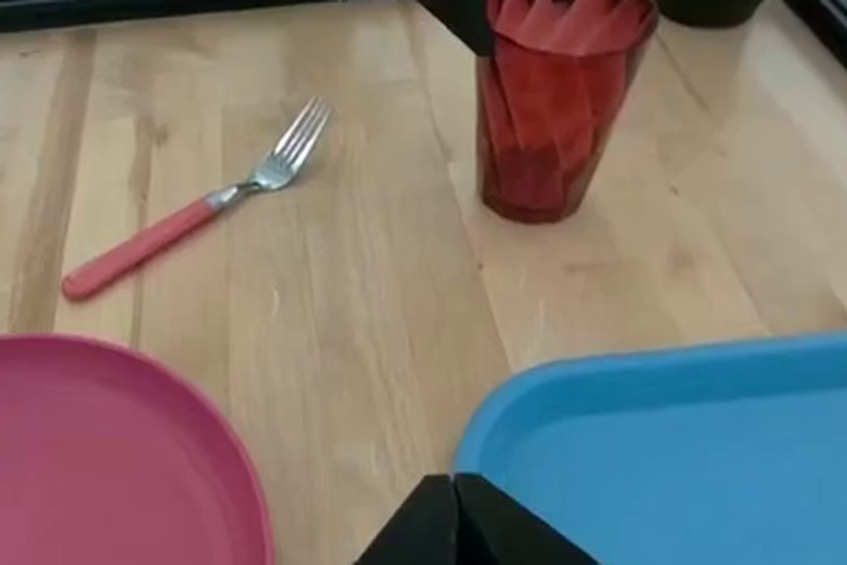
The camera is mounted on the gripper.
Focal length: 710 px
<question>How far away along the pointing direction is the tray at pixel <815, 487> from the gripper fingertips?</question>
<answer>0.179 meters</answer>
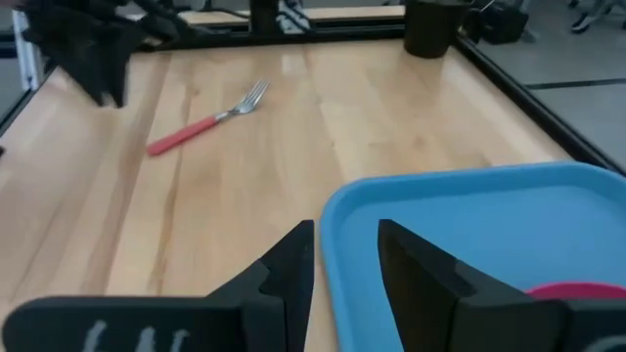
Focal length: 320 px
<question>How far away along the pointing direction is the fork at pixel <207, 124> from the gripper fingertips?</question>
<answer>0.315 meters</answer>
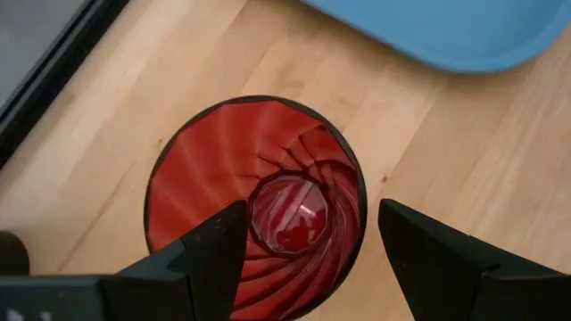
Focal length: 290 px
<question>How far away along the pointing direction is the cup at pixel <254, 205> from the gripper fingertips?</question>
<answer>0.011 meters</answer>
